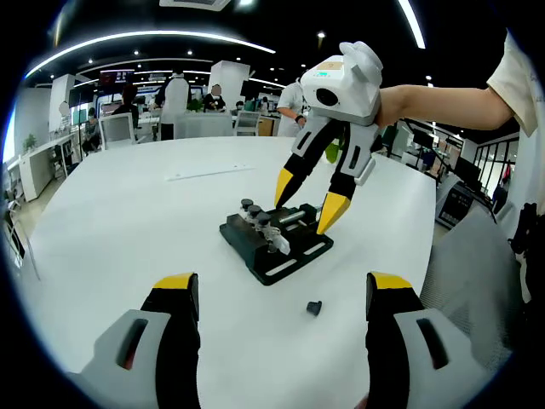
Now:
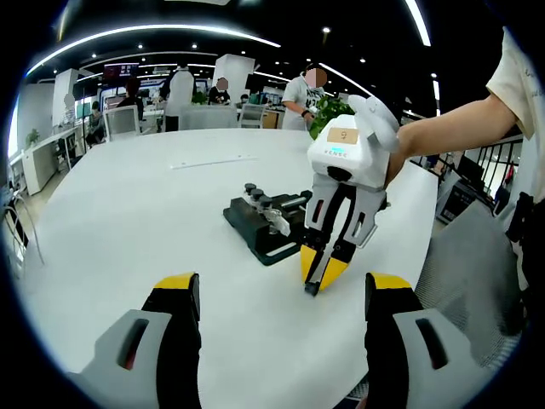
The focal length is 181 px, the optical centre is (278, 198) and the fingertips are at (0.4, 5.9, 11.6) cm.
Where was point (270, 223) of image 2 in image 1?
[269, 242]
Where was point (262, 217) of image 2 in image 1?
[260, 235]
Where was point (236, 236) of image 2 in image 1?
[234, 254]
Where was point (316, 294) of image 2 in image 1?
[318, 313]
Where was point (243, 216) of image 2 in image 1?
[241, 233]
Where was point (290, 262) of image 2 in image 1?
[291, 280]
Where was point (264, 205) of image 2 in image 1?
[262, 223]
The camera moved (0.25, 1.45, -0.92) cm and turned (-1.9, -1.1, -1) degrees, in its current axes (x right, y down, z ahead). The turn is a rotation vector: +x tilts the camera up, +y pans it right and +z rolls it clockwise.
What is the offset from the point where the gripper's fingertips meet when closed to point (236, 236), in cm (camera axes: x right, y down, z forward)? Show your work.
Match in image 1: (234, 254)
Lens distortion: too large to triangulate
Depth ≈ 27.0 cm
Right of the camera ≈ -6.5 cm
Down from the camera ≈ 5.8 cm
From the fingertips = (right, down, depth) − fingertips = (-6.5, 5.8, 27.0) − (0.4, 5.9, 11.6) = (-6.9, -0.1, 15.4) cm
Would the fingertips close on that exact spot? no
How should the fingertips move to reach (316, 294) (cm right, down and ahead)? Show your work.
Match in image 1: (318, 313)
Lens distortion: too large to triangulate
Depth ≈ 19.4 cm
Right of the camera ≈ 4.6 cm
Down from the camera ≈ 11.6 cm
From the fingertips = (right, down, depth) − fingertips = (4.6, 11.6, 19.4) − (0.4, 5.9, 11.6) = (4.2, 5.7, 7.8) cm
Would the fingertips close on that exact spot? no
